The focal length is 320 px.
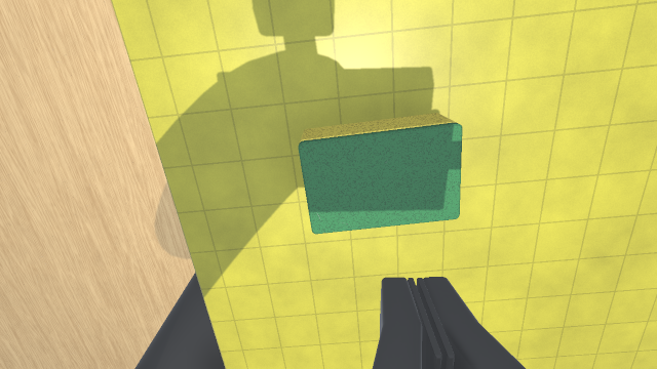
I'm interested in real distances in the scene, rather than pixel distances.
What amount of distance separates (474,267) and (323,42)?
0.688 ft

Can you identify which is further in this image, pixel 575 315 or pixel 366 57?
pixel 575 315

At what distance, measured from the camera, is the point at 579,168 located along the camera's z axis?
23.0 cm

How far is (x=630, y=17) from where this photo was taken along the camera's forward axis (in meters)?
0.194

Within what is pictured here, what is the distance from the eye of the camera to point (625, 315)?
280 millimetres

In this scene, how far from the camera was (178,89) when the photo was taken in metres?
0.210

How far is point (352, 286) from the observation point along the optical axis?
0.885 feet

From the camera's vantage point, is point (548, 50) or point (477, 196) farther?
point (477, 196)

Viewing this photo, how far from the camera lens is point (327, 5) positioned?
0.192m

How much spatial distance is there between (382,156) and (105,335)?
4.954ft

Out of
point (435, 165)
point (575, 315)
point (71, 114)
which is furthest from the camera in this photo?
point (71, 114)

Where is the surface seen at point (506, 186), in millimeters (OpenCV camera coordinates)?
(132, 1, 235)

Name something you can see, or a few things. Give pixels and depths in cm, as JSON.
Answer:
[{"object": "sponge", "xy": [382, 172], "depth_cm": 18.8}]

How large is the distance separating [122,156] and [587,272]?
110.6 centimetres

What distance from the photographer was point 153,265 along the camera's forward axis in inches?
43.79

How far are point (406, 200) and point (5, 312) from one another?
5.498 ft

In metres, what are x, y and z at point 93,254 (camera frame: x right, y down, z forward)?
(-0.810, 0.243, 1.096)

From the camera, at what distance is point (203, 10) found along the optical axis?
7.60 inches
